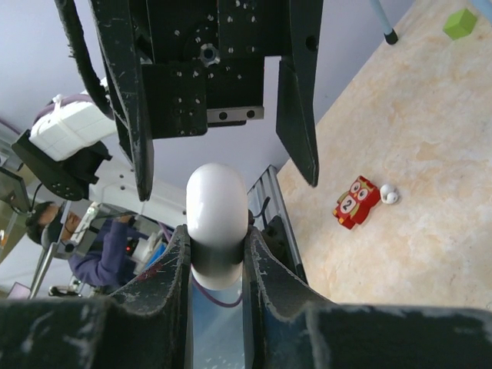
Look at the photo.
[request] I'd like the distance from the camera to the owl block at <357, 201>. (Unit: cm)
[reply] Around 46.1cm.
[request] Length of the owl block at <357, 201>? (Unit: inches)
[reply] Around 2.8in.
